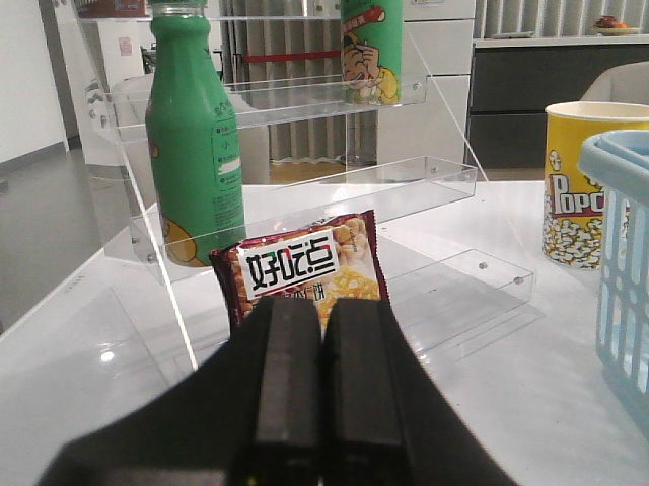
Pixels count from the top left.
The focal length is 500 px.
Find the depth of pixel [30, 362]. I need it in inches. Tell me briefly.
Answer: Looks like 17.5 inches.
Of pixel [568, 271] and pixel [158, 136], which has the smaller depth? Tell me briefly.
Answer: Looks like pixel [158, 136].
Is pixel [615, 328] at less than 22 inches from the camera?
Answer: Yes
Please tell me the depth of pixel [606, 400] as seen from the camera. I need it in inches. Tell me briefly.
Answer: 14.9 inches.
